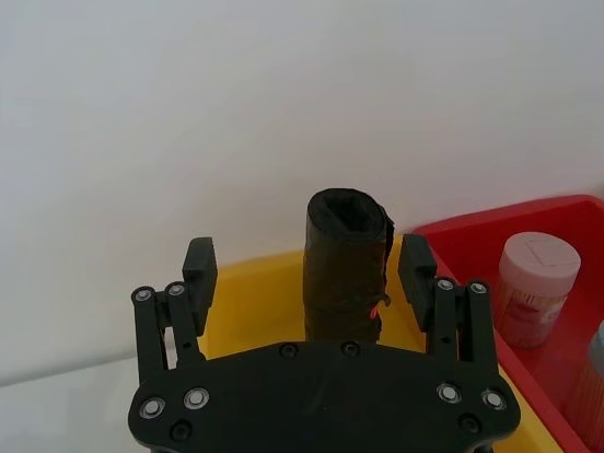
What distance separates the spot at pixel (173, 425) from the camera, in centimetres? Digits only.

10.1

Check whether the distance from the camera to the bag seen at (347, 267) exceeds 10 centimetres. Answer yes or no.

yes

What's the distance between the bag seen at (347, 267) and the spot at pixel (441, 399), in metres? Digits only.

0.130

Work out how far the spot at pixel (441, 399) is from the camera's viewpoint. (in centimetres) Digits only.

10.4

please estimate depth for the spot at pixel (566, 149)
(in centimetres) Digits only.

37.2

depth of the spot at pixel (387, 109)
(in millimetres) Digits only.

298

